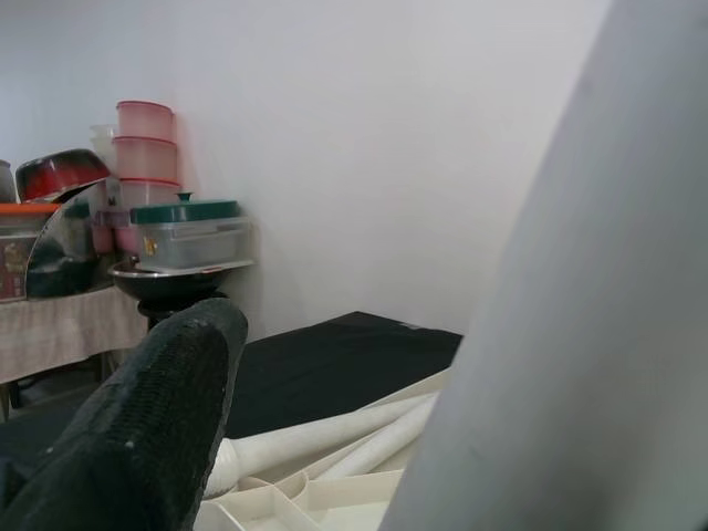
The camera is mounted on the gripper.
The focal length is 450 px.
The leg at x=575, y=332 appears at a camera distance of 9 cm.
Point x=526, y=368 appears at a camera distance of 11 cm.
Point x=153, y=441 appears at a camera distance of 6 cm.
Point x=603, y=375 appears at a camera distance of 9 cm.
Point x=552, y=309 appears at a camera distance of 10 cm.
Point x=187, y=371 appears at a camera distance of 7 cm.
